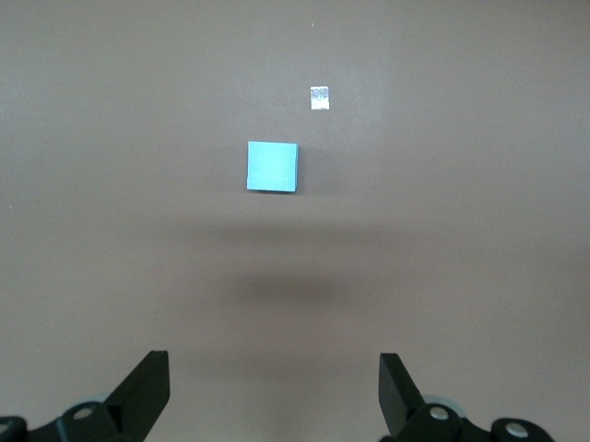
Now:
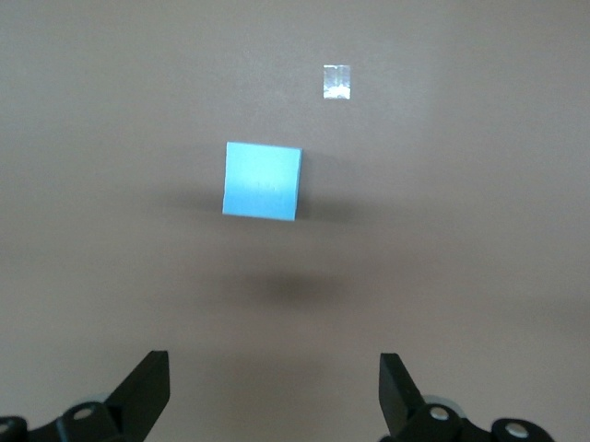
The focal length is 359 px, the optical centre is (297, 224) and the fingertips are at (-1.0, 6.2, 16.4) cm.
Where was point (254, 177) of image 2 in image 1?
[267, 163]
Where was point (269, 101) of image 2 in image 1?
[274, 114]
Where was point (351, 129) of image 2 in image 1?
[332, 130]
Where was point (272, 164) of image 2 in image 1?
[279, 154]
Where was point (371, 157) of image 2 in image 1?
[346, 148]
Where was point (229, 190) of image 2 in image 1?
[250, 172]
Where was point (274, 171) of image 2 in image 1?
[280, 159]
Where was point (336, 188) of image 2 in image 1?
[323, 171]
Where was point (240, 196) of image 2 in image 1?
[258, 177]
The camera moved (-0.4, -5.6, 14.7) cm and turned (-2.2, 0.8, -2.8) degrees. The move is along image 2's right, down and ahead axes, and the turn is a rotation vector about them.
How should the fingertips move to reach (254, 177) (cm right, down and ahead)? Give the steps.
Match in image 1: (267, 163)
Lens distortion: small
Without the rotation = (267, 163) rotated by (2.2, -0.8, 2.8) degrees = (265, 147)
Parallax in y = 147 - 177 = -30 px
Pixels from centre = 147 - 224 = -77 px
Depth = (focal length * move down - pixels from centre * move ahead) / parallax = (359 * (-5.6) - (-77) * 14.7) / (-30) = (-2010.4 - (-1131.9)) / (-30) = -878.5 / (-30) = 29.3 cm
Right of the camera = (x - centre x) * depth / focal length = (254 - 297) * 29.3 / 359 = -3.5 cm
Down from the camera = (y - centre y) * depth / focal length = (177 - 224) * 29.3 / 359 = -3.8 cm
Offset = (right, down, depth) - fingertips = (-3.5, -3.8, 29.3) - (-1.0, 6.2, 16.4) = (-2.5, -10.0, 12.9) cm
Would closing now pinch that exact spot? no
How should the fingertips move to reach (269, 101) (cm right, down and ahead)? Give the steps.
Match in image 1: (274, 114)
Lens distortion: small
Without the rotation = (274, 114) rotated by (2.2, -0.8, 2.8) degrees = (274, 97)
Parallax in x = 274 - 269 = 5 px, too small to triangulate
Estimated depth ~ 33.9 cm
Right of the camera = (x - centre x) * depth / focal length = (269 - 297) * 33.9 / 359 = -2.6 cm
Down from the camera = (y - centre y) * depth / focal length = (101 - 224) * 33.9 / 359 = -11.6 cm
Offset = (right, down, depth) - fingertips = (-2.6, -11.6, 33.9) - (-1.0, 6.2, 16.4) = (-1.6, -17.8, 17.5) cm
Would closing now pinch that exact spot? no
